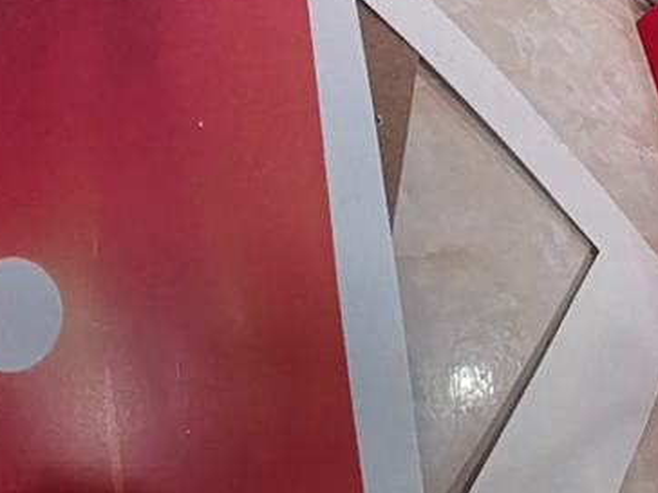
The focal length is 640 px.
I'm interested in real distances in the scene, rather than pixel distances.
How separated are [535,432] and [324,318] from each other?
7.4 centimetres

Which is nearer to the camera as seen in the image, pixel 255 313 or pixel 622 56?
pixel 255 313

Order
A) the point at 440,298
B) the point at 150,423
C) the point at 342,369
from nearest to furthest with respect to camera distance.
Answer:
the point at 150,423, the point at 342,369, the point at 440,298

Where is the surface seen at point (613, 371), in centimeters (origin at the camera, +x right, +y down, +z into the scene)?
(9.5, 4.1, 19.7)

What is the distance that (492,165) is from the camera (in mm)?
206

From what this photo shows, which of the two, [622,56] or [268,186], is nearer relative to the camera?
[268,186]

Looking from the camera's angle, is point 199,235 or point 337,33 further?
point 337,33

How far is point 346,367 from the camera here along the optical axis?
0.515 feet

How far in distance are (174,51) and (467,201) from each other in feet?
0.324

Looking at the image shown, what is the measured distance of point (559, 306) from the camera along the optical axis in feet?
0.647

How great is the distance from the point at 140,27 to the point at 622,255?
0.586ft

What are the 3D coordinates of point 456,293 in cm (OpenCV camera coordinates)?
(3.7, 1.3, 18.3)

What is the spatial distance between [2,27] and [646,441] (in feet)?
0.787

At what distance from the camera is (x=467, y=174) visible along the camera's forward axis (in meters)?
0.200

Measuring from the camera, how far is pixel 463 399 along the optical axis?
0.173m

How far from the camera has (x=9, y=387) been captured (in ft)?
0.418

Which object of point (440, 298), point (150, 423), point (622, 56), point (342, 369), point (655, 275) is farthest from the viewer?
point (622, 56)

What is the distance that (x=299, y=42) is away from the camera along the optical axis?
0.613 feet

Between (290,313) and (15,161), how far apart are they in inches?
3.10

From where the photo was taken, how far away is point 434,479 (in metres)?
0.161

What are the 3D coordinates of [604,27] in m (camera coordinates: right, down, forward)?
(0.124, -0.104, 0.265)

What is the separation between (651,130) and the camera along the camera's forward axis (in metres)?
0.252

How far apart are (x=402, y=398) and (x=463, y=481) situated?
31 millimetres
